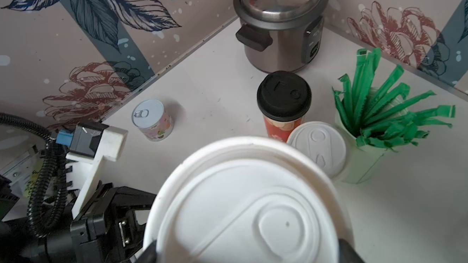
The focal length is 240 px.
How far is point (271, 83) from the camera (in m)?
0.385
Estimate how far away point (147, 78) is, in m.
0.731
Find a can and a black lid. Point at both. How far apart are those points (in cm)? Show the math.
Can: pixel (151, 118), depth ~ 52.9 cm
Black lid: pixel (284, 92), depth ~ 37.4 cm
Offset in the image plane ~ 27.8 cm
Depth offset = 52.9 - 37.4 = 15.5 cm
Straight-line distance = sqrt(offset in the image plane**2 + depth offset**2) = sqrt(27.8**2 + 15.5**2) = 31.8 cm
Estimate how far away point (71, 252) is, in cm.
23.4
